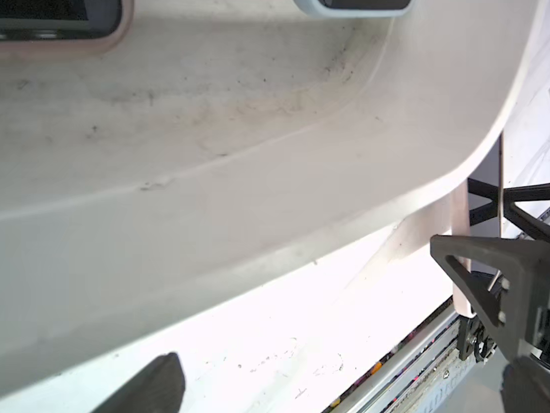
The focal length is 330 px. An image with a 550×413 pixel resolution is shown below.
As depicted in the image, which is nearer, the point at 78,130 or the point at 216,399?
the point at 78,130

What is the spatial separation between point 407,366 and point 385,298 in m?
0.116

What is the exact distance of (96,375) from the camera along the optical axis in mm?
160

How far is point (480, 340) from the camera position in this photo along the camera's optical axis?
0.379m

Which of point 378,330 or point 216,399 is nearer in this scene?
point 216,399

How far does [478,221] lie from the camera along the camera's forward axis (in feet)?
0.755

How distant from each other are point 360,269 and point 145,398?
0.168 m

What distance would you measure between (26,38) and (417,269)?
272mm

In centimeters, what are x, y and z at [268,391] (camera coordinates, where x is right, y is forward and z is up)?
(-0.1, 22.0, -10.7)

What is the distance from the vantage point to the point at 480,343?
1.256 ft

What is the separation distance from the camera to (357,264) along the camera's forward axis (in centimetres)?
22.7

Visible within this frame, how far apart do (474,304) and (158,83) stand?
0.213 metres

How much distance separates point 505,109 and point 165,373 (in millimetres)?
150

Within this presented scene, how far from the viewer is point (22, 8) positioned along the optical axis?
9.4 centimetres

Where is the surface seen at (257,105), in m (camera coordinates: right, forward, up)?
(-0.006, 0.150, 0.042)

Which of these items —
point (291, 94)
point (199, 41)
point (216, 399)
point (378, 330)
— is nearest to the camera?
point (199, 41)

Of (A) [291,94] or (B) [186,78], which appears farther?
(A) [291,94]

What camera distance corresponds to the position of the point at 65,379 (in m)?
0.155

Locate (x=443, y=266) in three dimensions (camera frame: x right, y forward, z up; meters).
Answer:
(0.119, 0.219, -0.040)

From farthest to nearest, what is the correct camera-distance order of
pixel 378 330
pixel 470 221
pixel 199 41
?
1. pixel 378 330
2. pixel 470 221
3. pixel 199 41

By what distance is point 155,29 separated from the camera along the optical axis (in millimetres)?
123

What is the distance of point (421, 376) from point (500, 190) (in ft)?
0.725

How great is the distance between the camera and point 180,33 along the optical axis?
12.8 centimetres
